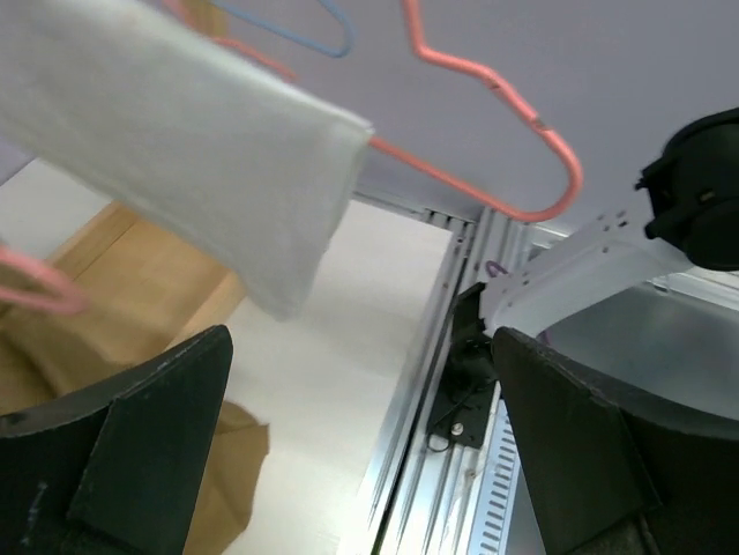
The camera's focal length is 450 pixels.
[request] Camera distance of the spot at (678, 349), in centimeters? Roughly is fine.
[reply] ~64 cm.
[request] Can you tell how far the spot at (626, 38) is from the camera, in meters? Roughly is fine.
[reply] ~0.51 m.
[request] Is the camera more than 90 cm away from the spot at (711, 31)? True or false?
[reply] False.
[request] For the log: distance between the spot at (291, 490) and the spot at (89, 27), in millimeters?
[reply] ~469 mm.
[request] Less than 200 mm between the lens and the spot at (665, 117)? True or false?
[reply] False.
